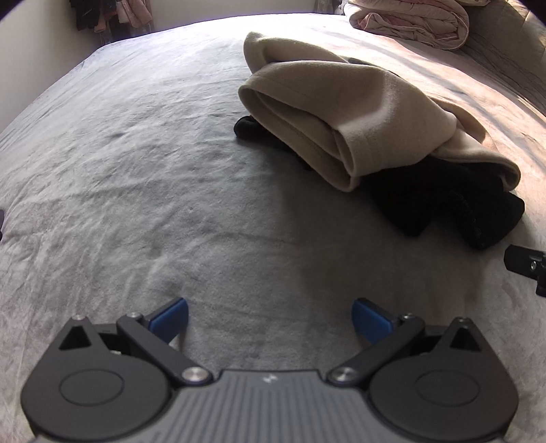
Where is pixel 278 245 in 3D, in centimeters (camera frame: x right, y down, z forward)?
(0.6, 0.4, 16.9)

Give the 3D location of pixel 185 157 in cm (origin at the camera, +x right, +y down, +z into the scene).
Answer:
(-8.2, -8.0, 22.9)

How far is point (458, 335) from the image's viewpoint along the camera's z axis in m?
0.071

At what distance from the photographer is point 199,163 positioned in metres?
0.221

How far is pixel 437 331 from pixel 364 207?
0.122 meters

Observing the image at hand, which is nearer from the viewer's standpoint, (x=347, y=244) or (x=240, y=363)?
(x=240, y=363)

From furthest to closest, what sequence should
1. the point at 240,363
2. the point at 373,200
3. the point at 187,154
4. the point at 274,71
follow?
the point at 187,154, the point at 373,200, the point at 274,71, the point at 240,363

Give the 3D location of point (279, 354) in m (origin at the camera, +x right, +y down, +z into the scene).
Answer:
(0.005, 0.062, 0.128)

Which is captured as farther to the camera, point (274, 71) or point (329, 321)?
point (274, 71)

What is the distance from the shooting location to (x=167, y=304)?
12.2 centimetres

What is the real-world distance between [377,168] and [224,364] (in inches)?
5.77

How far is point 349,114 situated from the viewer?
0.518ft

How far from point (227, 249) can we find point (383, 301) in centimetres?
10.5

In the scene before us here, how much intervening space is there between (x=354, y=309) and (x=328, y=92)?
151 mm

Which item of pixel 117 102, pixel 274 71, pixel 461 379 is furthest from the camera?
pixel 117 102

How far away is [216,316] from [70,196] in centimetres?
22.2

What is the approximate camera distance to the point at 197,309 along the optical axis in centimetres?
14.6

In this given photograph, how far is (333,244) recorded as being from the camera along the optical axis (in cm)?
16.7

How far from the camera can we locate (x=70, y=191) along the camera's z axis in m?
0.219

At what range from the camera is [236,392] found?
2.10 inches

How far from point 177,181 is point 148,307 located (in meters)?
0.114

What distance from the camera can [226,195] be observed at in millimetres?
196

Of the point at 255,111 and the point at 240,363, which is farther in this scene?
the point at 255,111
